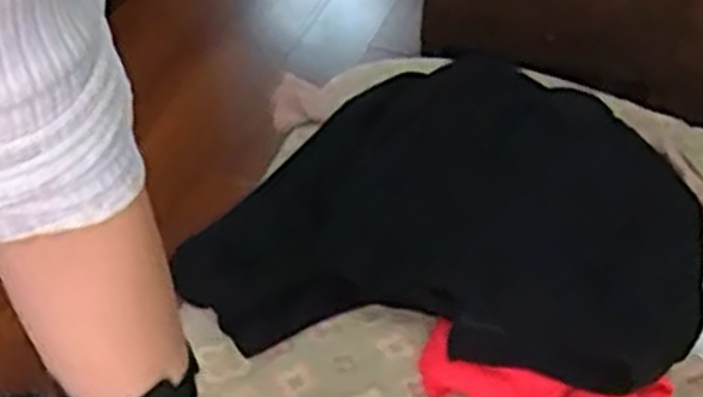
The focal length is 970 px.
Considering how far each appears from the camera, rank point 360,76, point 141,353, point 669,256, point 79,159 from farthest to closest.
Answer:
point 360,76 > point 669,256 > point 141,353 > point 79,159

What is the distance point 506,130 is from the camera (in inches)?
44.70

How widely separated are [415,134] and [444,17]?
57.0 centimetres

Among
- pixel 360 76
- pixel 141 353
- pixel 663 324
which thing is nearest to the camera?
pixel 141 353

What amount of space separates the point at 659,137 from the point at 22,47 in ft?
2.853

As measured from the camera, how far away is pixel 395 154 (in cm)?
111.5

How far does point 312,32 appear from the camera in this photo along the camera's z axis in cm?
227.3

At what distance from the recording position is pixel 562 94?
1.136m

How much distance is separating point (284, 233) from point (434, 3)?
0.781 m

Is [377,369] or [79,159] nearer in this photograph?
[79,159]

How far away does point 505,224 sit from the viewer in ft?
3.324

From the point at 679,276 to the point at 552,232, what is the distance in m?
0.132

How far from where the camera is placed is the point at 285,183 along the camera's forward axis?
1.083 metres

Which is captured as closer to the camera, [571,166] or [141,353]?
[141,353]

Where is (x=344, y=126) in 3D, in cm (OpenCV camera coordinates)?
(-0.8, -8.6, 115.8)

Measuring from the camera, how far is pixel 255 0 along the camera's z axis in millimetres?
2299

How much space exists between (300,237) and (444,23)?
739 millimetres

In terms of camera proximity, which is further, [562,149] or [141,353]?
[562,149]

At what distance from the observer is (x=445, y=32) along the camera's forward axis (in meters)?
1.652

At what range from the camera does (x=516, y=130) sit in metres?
1.133

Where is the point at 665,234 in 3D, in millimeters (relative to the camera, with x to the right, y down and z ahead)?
(309, 36, 954)

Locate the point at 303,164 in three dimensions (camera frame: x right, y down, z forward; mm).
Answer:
(-55, -38, 1109)

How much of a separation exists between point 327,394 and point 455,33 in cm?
85.1
